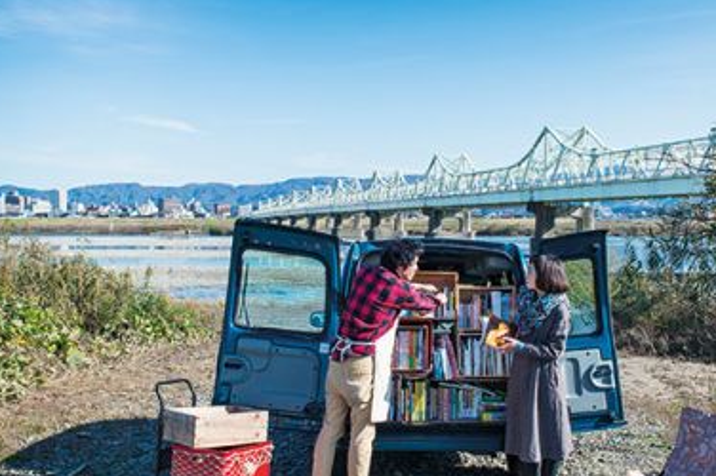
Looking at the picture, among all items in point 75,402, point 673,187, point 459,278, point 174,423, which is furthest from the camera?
point 673,187

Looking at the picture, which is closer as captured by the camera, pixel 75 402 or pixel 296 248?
pixel 296 248

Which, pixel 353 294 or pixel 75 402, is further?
pixel 75 402

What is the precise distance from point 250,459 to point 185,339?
28.5 ft

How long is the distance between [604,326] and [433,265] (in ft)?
5.63

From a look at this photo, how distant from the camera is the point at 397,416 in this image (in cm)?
561

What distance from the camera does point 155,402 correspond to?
8522 mm

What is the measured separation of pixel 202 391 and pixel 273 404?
3652 mm

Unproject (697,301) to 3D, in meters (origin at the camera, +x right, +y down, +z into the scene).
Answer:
(5.40, 1.01, 12.53)

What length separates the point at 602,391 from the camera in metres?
5.68

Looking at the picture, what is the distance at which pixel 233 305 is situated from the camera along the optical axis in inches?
230

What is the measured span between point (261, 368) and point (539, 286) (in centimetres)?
206

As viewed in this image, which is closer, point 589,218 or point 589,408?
point 589,408

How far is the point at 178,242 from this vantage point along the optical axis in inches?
3016

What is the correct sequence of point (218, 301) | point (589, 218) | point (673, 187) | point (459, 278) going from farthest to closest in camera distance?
point (589, 218)
point (673, 187)
point (218, 301)
point (459, 278)

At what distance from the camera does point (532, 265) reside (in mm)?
5177

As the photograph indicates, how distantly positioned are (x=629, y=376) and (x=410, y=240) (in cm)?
616

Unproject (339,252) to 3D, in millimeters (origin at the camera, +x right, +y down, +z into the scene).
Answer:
(-127, 105, 5785)

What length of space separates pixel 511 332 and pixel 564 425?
80 centimetres

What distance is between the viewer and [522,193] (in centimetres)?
4309

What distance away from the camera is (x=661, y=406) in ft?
27.5

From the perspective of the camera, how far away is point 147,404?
8.43 meters

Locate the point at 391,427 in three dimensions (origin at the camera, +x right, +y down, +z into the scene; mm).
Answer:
(235, 1330, 5604)
